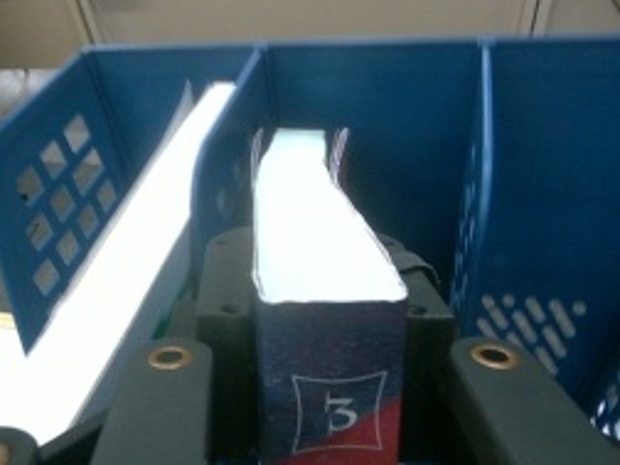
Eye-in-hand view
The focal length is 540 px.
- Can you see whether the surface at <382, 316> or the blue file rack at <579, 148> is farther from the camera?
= blue file rack at <579, 148>
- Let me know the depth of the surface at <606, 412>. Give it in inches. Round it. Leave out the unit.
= 11
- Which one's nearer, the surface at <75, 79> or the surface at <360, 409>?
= surface at <360, 409>
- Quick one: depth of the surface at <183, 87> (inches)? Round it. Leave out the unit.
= 9
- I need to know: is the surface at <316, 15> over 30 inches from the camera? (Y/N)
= Y.
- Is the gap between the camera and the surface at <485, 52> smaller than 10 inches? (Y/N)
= Y.
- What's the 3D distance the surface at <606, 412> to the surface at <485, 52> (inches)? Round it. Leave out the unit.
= 8
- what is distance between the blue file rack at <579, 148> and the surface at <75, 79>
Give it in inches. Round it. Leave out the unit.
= 8
